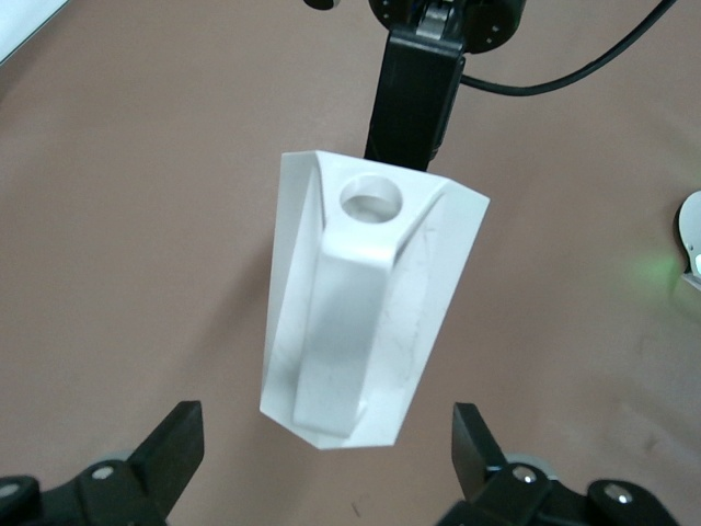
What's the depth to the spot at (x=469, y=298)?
Measured from the camera, the spot at (x=469, y=298) is 60.9 centimetres away.
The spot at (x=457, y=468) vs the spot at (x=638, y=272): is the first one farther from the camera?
no
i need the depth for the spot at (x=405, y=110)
The distance between the lens and the spot at (x=405, y=110) is 15.1 centimetres.
